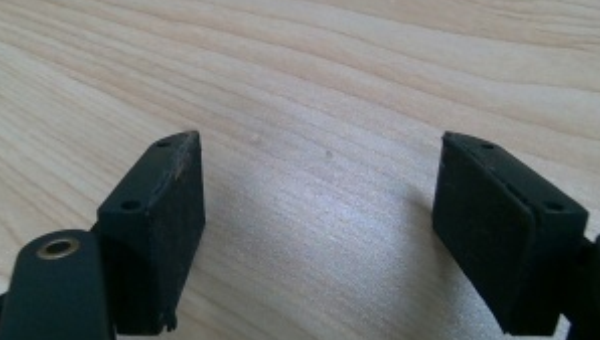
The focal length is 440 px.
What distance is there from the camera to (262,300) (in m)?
0.099

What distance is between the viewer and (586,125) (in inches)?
4.86

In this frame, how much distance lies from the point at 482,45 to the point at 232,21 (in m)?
0.078

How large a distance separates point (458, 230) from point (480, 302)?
0.026 m

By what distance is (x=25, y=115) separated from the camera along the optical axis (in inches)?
4.66

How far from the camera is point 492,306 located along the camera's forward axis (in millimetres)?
75

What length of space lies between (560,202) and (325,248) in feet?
0.172

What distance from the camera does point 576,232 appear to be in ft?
0.213

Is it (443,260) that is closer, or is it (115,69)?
(443,260)

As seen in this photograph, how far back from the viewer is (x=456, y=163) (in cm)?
8.5

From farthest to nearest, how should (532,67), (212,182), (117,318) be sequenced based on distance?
(532,67)
(212,182)
(117,318)

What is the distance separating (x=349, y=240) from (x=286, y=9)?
0.258ft

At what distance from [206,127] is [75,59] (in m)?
0.048

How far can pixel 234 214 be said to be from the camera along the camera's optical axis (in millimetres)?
108

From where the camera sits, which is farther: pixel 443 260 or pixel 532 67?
pixel 532 67

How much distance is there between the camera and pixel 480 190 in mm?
78

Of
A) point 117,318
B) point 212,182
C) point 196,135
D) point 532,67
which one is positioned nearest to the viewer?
point 117,318

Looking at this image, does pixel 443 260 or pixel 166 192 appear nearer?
pixel 166 192

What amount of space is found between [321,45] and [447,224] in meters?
0.067

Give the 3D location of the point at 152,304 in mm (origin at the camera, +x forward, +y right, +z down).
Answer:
(67, -23, 21)

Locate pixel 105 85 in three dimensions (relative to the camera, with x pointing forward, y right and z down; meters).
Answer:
(0.124, -0.056, -0.025)

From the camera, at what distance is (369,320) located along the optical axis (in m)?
0.098

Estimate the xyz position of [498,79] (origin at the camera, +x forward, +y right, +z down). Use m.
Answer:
(0.130, 0.058, -0.027)
